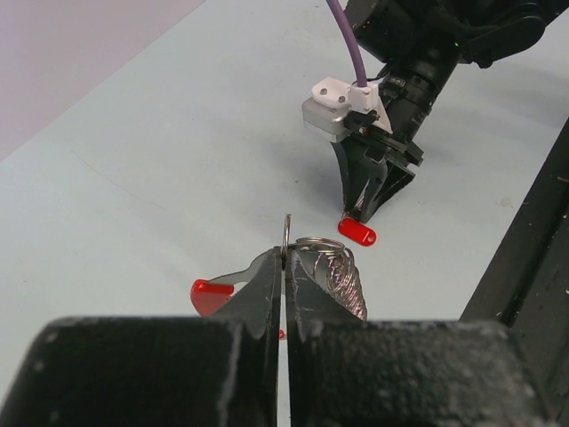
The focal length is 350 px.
Between the surface at column 148, row 185 and the surface at column 455, row 324, which is further from where the shot was taken?
=> surface at column 148, row 185
Between the surface at column 157, row 402 and the surface at column 122, row 240, which is further from where the shot was taken?
=> surface at column 122, row 240
Camera-to-surface at column 410, row 277 range? Use m. A rough figure will do. Digits only.
=> 0.38
